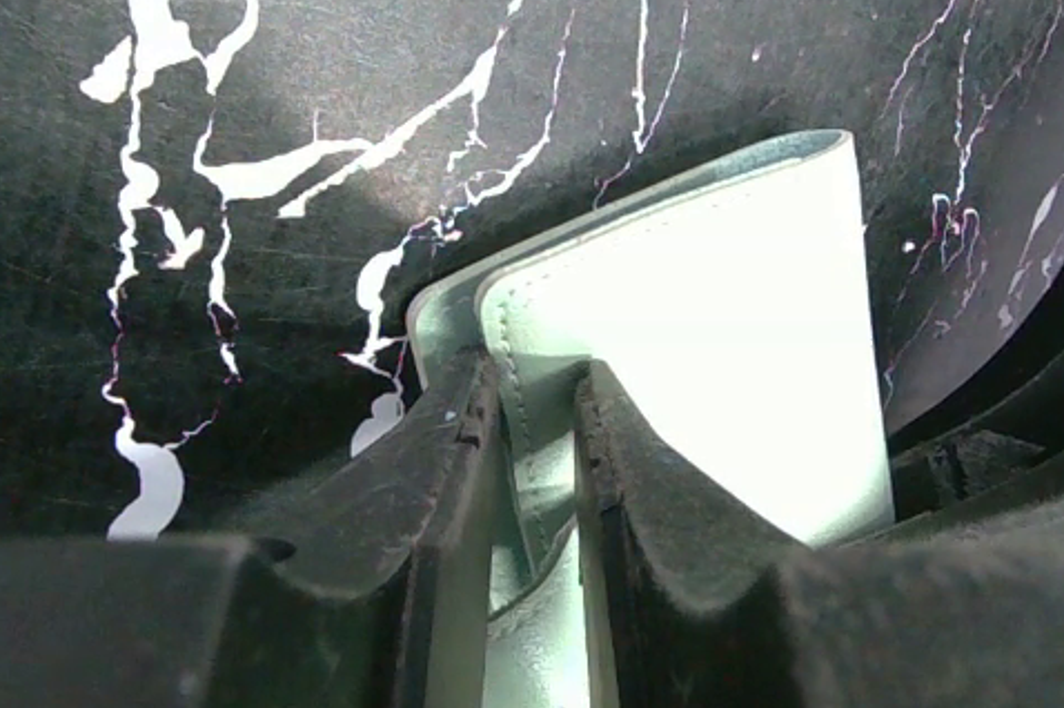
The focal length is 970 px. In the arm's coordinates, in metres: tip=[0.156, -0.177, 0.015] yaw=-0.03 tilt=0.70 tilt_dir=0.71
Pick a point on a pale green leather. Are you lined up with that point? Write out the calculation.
Pale green leather: at (713, 319)
Going straight down, the gripper lands at: (504, 354)
Gap right in the picture ≈ 0.029 m
Gap up in the picture ≈ 0.006 m
Picture right, in the arm's axes = (cos(yaw), sin(yaw)) = (cos(-0.03), sin(-0.03)) = (1.000, -0.030)
Picture up, in the arm's axes = (-sin(yaw), cos(yaw)) = (0.030, 1.000)
Move = gap right × picture right + gap up × picture up = 0.029 × (1.000, -0.030) + 0.006 × (0.030, 1.000) = (0.029, 0.005) m
New position = tip + move = (0.156, -0.177) + (0.029, 0.005) = (0.185, -0.172) m
Length of the move = √(0.029² + 0.005²) = 0.029 m
Lined up (within 0.02 m)? 0.029 ≥ 0.02, so no
